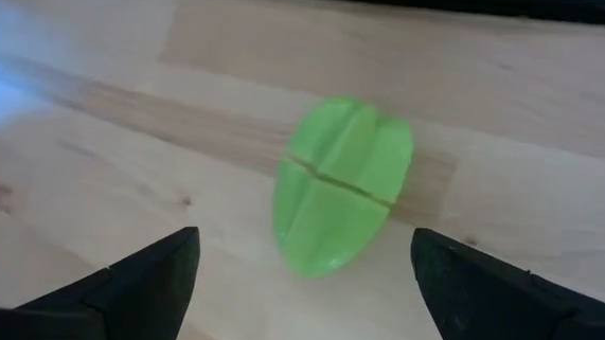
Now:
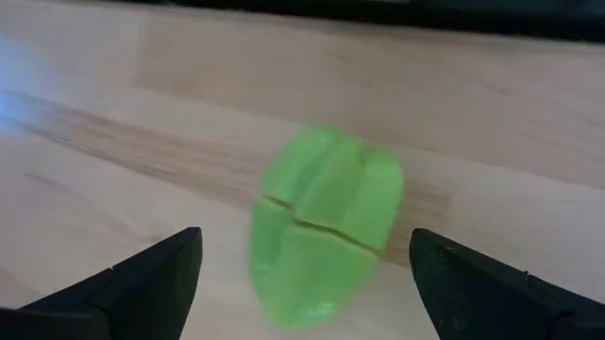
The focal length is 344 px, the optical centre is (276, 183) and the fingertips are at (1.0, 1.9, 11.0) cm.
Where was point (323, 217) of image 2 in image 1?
[341, 177]
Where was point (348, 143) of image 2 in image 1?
[365, 109]
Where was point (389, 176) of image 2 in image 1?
[401, 139]
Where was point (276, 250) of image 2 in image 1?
[296, 208]
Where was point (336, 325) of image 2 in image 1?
[350, 271]
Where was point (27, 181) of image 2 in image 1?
[61, 151]
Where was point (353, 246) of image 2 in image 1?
[368, 202]
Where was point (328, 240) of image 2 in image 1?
[346, 198]
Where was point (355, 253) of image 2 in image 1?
[369, 209]
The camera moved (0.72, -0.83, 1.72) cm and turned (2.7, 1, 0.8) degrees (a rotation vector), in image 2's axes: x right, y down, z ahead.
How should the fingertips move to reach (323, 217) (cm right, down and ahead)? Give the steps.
In image 1: (341, 177)
Lens distortion: small
Corrected for the turn = (341, 177) rotated by (-2.7, -1, -0.8) degrees = (335, 192)
Shift in y = 192 - 217 = -25 px
Pixels from centre = 192 - 183 = 9 px
Depth = (focal length * move down - pixels from centre * move ahead) / shift = (344 * (-0.83) - 9 * 1.72) / (-25) = (-285.52 - 15.48) / (-25) = -301 / (-25) = 12.0 cm
Right of the camera = (x - centre x) * depth / focal length = (323 - 276) * 12.0 / 344 = 1.6 cm
Down from the camera = (y - centre y) * depth / focal length = (217 - 183) * 12.0 / 344 = 1.2 cm
Offset = (right, down, depth) - fingertips = (1.6, 1.2, 12.0) - (1.0, 1.9, 11.0) = (0.6, -0.7, 1.0) cm
Between the fingers? maybe
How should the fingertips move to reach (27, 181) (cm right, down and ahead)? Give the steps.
In image 1: (61, 151)
Lens distortion: small
Corrected for the turn = (61, 151) rotated by (-2.7, -1, -0.8) degrees = (53, 170)
Shift in x = 53 - 27 = 26 px
Pixels from centre = 53 - 276 = -223 px
Depth = (focal length * move right - pixels from centre * move ahead) / shift = (344 * 0.72 - (-223) * 1.72) / 26 = (247.68 - (-383.56)) / 26 = 631.24 / 26 = 24.3 cm
Right of the camera ~ -17.8 cm
Down from the camera ~ -0.1 cm
Offset = (right, down, depth) - fingertips = (-17.8, -0.1, 24.3) - (1.0, 1.9, 11.0) = (-18.8, -2.0, 13.3) cm
Between the fingers? no
